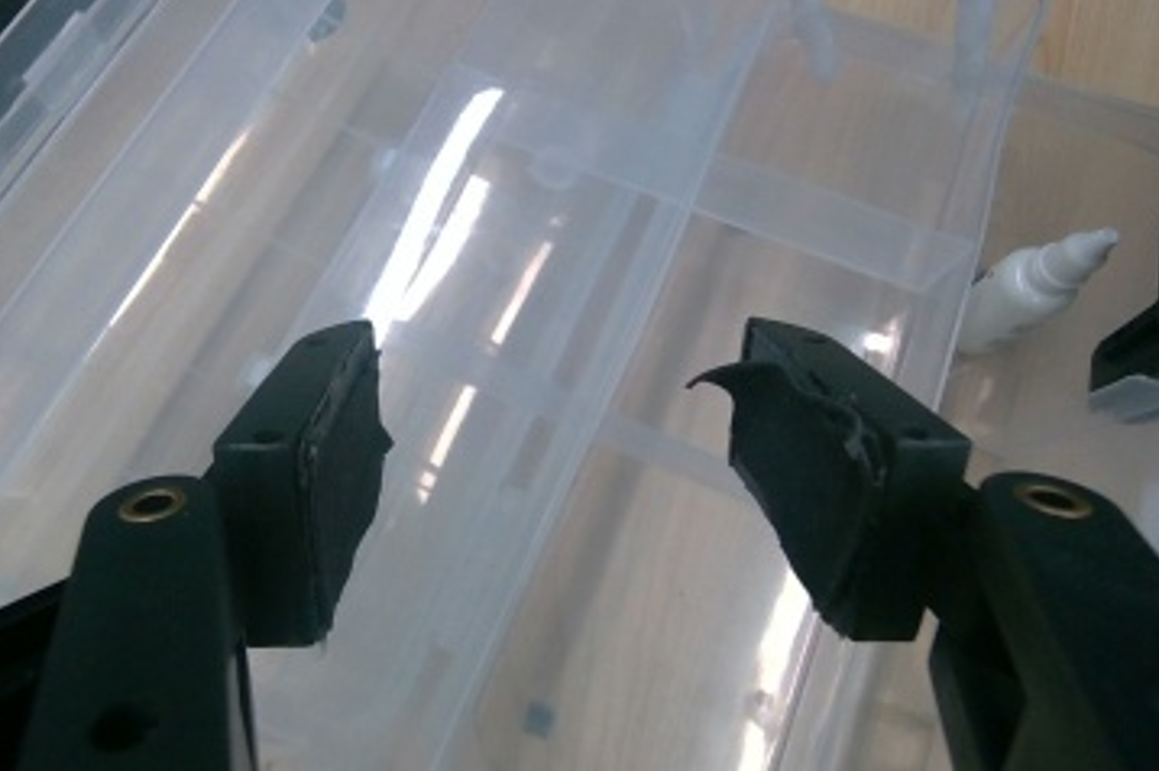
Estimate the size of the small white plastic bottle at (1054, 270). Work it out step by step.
Actual span ≈ 6.7 cm
Edge pixels: (963, 326), (1116, 234)
Span in pixels = √((1116 - 963)² + (326 - 234)²) = 179 px
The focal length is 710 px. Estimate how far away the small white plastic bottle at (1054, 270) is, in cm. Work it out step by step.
Distance = focal length · actual span / span in pixels = 710 · 6.7 / 179 = 26.6 cm
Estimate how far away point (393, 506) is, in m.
0.318
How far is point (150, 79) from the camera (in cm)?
40.3
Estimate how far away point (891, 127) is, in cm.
37.4
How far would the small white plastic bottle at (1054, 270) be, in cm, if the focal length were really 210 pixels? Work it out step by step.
Distance = focal length · actual span / span in pixels = 210 · 6.7 / 179 = 7.9 cm
